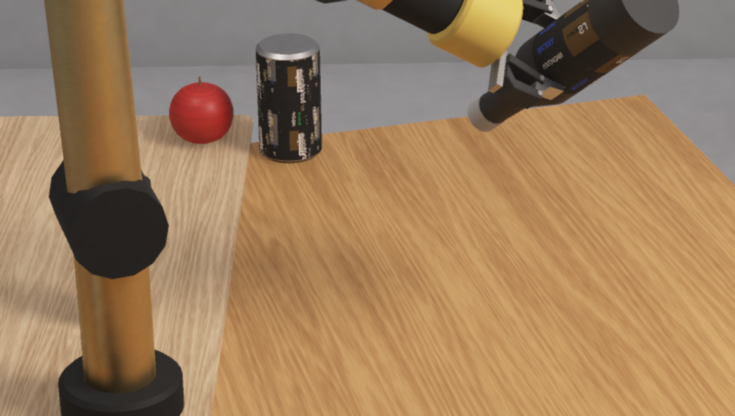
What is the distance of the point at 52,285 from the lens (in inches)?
74.28

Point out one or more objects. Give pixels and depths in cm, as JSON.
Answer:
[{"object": "bottle", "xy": [582, 49], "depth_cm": 162.8}]

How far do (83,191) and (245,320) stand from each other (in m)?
0.304

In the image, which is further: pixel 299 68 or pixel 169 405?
pixel 299 68

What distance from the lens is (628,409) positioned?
1.688 metres

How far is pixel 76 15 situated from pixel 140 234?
0.605ft

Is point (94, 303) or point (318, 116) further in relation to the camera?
point (318, 116)

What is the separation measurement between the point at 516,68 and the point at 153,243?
0.324 metres

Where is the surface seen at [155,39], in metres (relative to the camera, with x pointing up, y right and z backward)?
(0.372, -0.467, -4.495)

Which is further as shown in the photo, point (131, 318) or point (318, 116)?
point (318, 116)

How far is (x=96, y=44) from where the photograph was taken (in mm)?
1514

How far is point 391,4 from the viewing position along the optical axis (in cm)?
160.8

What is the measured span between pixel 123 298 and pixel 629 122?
2.546 feet

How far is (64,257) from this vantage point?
1935 millimetres

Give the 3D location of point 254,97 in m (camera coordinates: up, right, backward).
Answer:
(0.237, -0.242, -4.366)

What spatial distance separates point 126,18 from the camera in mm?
4472

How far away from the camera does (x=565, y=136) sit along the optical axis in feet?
7.130

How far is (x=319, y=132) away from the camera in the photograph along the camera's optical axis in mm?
2124
